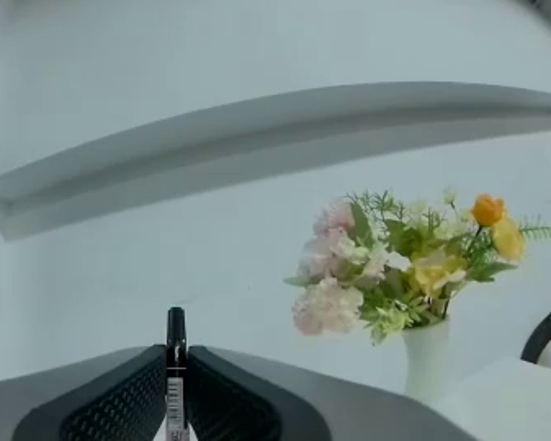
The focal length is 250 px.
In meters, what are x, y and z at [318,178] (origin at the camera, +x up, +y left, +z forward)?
(0.119, -0.125, 0.746)

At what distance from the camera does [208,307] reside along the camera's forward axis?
58.7 cm

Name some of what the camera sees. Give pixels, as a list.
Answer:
- black pen [175, 430]

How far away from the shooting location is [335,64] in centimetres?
69.7

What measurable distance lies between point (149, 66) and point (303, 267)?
2.234 feet

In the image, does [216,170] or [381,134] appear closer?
[216,170]

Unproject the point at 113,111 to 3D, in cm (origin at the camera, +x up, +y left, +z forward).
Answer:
(29.4, 39.7, 51.3)

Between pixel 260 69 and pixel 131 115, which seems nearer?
pixel 131 115

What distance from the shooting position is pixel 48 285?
0.491 metres

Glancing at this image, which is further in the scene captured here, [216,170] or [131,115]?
[216,170]

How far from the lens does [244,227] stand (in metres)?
0.661

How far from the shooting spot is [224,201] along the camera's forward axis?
0.670 m

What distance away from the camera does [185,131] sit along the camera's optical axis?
0.615 meters

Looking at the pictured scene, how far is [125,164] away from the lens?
2.073 feet

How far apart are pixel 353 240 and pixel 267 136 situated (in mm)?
597

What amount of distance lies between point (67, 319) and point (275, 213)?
65.8 centimetres

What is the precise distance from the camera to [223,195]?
2.210ft

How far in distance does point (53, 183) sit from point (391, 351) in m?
1.112
